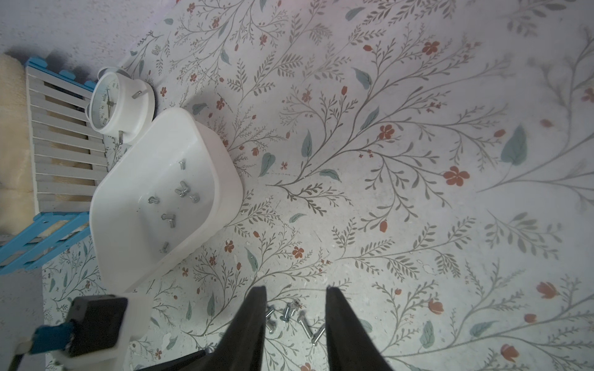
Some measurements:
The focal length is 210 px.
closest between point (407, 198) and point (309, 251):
Point (407, 198)
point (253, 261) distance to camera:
27.7 cm
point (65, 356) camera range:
14.1 cm
